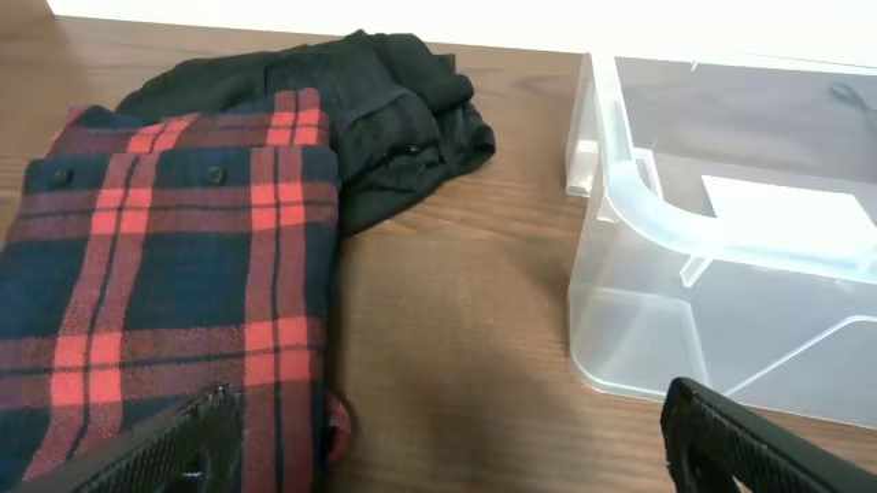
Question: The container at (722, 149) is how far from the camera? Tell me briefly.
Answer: It's about 396 millimeters away.

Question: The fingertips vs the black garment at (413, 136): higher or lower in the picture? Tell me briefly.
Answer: In the picture, the fingertips appear lower than the black garment at (413, 136).

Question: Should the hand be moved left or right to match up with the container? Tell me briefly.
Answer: That's right.

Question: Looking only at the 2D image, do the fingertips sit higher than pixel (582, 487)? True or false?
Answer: True.

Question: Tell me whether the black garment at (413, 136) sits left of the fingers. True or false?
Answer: true

